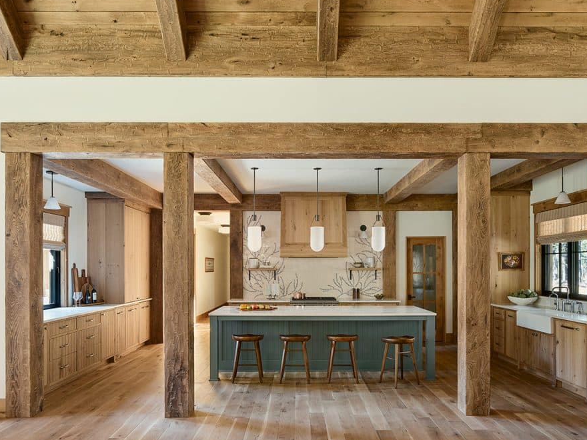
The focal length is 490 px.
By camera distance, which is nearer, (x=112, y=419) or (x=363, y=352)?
(x=112, y=419)

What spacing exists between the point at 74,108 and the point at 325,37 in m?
2.36

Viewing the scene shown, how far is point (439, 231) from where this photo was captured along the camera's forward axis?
9.15 metres

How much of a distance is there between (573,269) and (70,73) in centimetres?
634

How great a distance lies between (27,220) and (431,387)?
4.50 m

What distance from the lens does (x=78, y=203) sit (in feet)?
24.6

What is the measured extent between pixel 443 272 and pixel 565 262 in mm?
2691

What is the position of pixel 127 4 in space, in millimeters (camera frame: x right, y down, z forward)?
(-1455, -1896, 4340)

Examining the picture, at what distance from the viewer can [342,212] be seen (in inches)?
354

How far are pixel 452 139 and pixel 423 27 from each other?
41.8 inches

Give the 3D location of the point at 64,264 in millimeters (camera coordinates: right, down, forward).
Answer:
(-3244, 628, 7039)

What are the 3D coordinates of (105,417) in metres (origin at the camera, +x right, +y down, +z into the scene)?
(-1.69, 1.78, 4.48)

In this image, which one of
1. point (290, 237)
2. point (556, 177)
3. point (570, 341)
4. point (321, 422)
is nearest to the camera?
point (321, 422)

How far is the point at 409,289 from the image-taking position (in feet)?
30.1

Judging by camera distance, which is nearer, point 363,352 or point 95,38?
point 95,38

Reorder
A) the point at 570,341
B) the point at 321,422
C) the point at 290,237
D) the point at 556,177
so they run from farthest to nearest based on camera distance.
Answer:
the point at 290,237, the point at 556,177, the point at 570,341, the point at 321,422

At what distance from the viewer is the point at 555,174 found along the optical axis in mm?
6602

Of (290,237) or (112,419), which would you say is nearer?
(112,419)

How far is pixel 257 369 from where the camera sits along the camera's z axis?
244 inches

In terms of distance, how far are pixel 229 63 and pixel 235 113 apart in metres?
0.45

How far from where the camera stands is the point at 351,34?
447cm

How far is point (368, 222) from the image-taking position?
30.4 ft

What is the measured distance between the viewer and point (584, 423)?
418 centimetres
